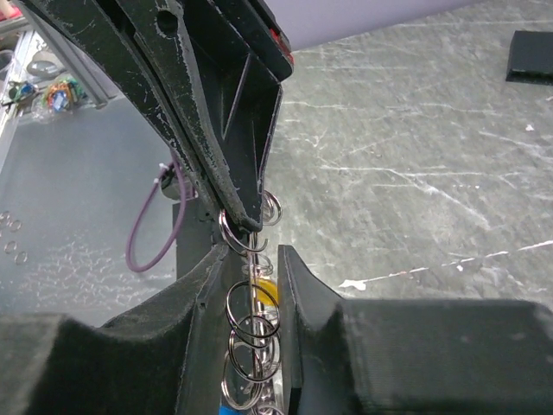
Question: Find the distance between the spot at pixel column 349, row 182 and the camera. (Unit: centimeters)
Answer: Approx. 57.2 centimeters

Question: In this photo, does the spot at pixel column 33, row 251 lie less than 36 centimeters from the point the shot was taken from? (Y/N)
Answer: N

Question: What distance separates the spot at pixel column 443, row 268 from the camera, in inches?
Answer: Approx. 18.8 inches

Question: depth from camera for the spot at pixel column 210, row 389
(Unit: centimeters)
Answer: Approx. 10.0 centimeters

